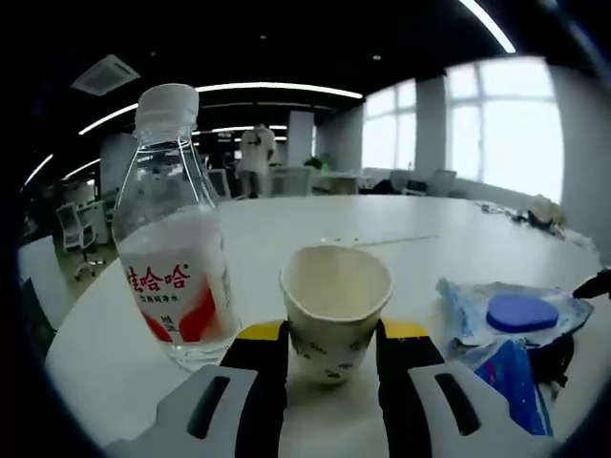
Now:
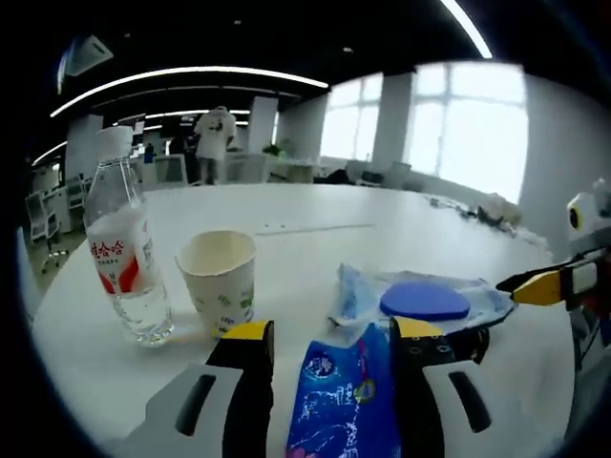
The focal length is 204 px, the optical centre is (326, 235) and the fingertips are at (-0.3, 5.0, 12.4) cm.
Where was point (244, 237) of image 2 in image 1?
[356, 252]
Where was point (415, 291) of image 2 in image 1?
[512, 303]
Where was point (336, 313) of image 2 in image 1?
[457, 332]
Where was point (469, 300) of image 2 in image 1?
[557, 308]
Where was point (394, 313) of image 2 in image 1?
[503, 326]
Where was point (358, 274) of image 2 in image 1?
[458, 288]
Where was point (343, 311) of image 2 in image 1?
[462, 329]
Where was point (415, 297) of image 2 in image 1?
[515, 308]
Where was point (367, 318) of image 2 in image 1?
[483, 334]
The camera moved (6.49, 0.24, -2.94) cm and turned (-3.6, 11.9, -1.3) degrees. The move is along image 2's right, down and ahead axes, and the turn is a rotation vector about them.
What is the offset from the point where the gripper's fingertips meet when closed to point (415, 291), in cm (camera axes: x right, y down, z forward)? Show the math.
In image 1: (512, 303)
Lens distortion: too large to triangulate
Estimated depth ~ 21.2 cm
Right of the camera ~ 10.3 cm
Down from the camera ~ 6.4 cm
From the fingertips = (right, down, depth) - fingertips = (10.3, 6.4, 21.2) - (-0.3, 5.0, 12.4) = (10.6, 1.4, 8.8) cm
Between the fingers? no
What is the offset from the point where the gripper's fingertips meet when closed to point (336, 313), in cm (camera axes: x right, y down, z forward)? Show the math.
In image 1: (457, 332)
Lens distortion: too large to triangulate
Estimated depth ~ 18.1 cm
Right of the camera ~ 0.9 cm
Down from the camera ~ 7.3 cm
From the fingertips = (right, down, depth) - fingertips = (0.9, 7.3, 18.1) - (-0.3, 5.0, 12.4) = (1.2, 2.3, 5.7) cm
Between the fingers? no
